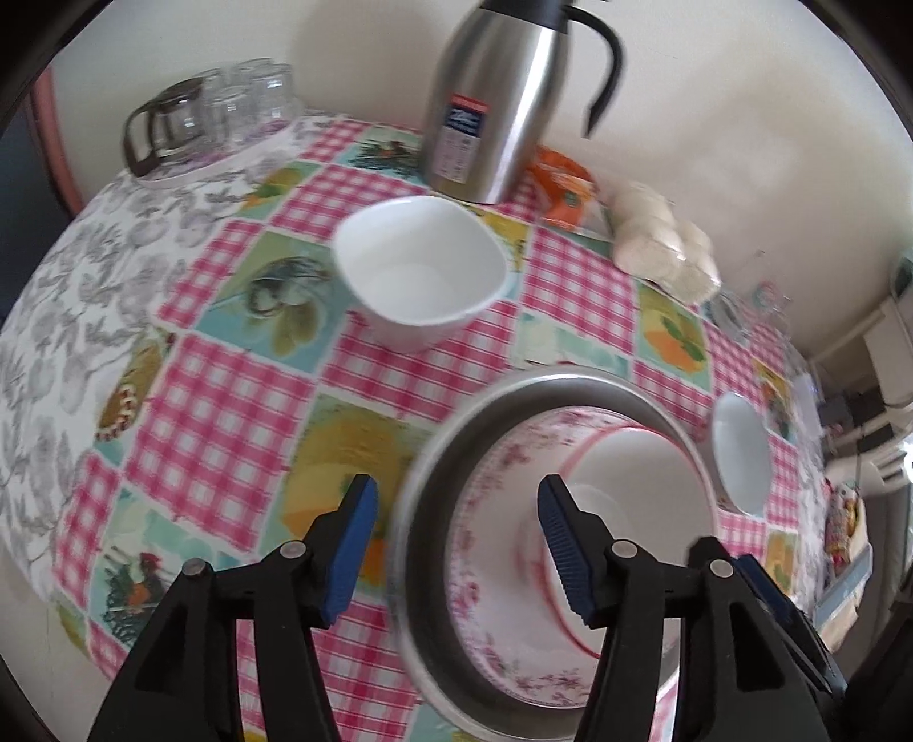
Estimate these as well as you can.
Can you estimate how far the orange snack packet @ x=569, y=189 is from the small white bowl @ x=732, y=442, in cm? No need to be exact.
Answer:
The distance from the small white bowl @ x=732, y=442 to the orange snack packet @ x=569, y=189 is 32cm.
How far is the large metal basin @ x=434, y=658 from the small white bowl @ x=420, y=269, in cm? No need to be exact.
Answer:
Straight-line distance, the large metal basin @ x=434, y=658 to the small white bowl @ x=420, y=269: 27cm.
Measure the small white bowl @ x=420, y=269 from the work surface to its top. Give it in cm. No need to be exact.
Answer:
The small white bowl @ x=420, y=269 rises 6cm from the work surface.
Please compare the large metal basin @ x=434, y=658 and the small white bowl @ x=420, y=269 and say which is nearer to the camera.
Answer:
In this photo, of the large metal basin @ x=434, y=658 and the small white bowl @ x=420, y=269, the one closer to the camera is the large metal basin.
